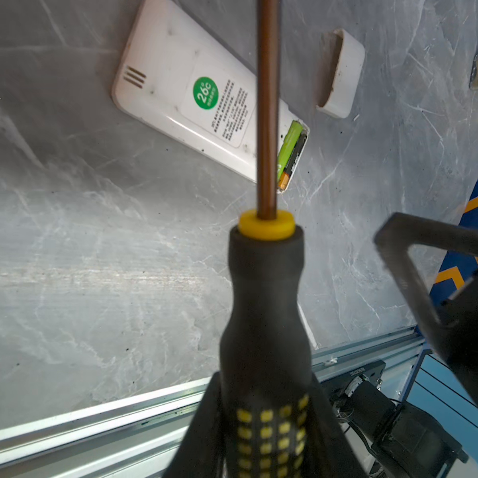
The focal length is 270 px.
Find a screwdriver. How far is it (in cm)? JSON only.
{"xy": [270, 435], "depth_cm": 6.6}
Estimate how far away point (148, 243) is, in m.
0.17
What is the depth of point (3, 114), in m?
0.12
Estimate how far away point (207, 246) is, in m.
0.20
